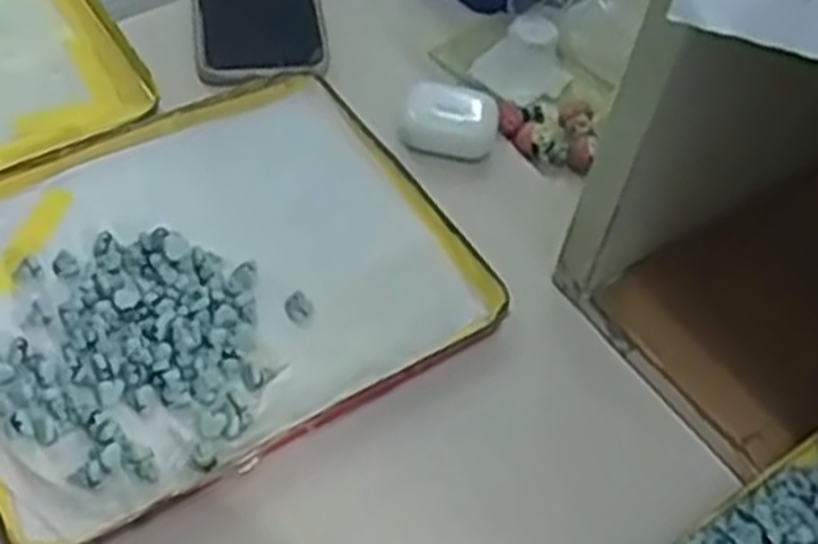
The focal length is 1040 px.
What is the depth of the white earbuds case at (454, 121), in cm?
58.5
